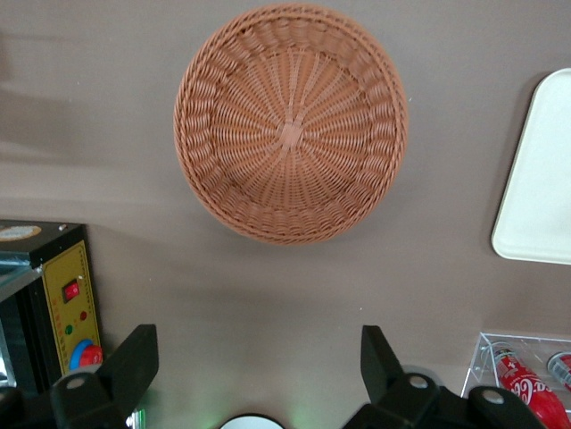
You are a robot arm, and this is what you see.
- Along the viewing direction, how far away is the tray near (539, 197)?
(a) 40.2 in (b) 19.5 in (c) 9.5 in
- (b)
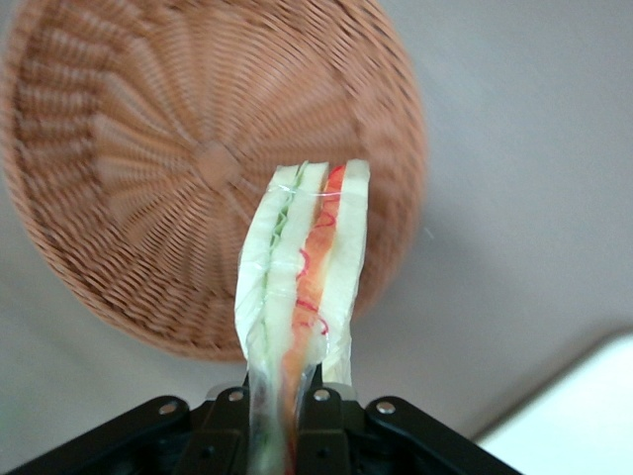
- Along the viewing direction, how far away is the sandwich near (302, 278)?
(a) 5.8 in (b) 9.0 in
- (a)
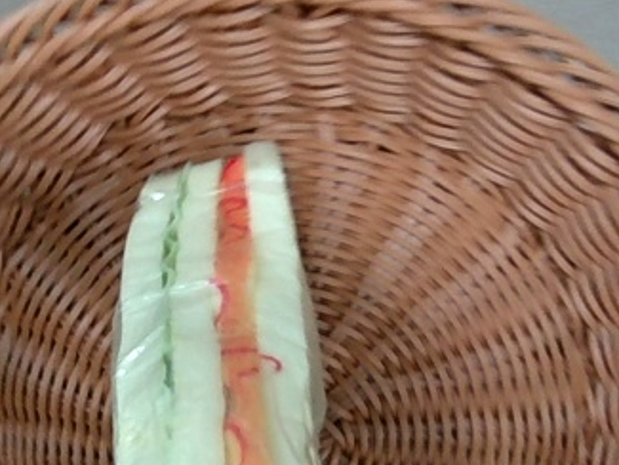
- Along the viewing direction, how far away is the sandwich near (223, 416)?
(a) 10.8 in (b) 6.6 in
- (b)
